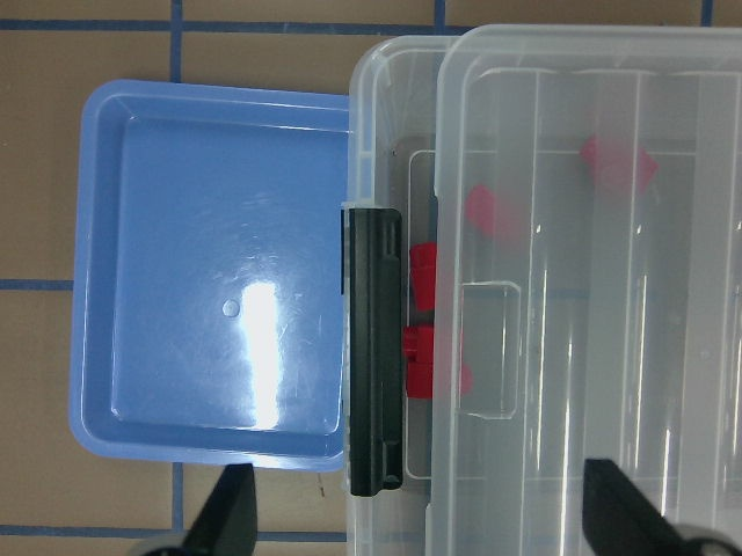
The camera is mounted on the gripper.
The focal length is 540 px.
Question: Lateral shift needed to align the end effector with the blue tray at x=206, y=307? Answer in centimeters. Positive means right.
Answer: -17.0

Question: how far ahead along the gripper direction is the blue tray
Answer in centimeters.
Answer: 33.9

